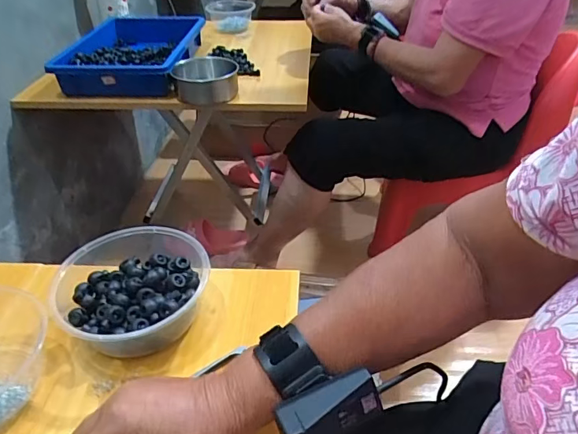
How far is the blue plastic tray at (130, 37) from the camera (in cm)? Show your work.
Edges: (53, 57), (191, 56)
Actual size ≈ 30.4 cm
Size in pixels = √((191 − 53)² + (57 − 56)²) = 138 px
Focal length ≈ 460 px
Depth = focal length × actual size / size in pixels = 460 × 30.4 / 138 = 101.3 cm
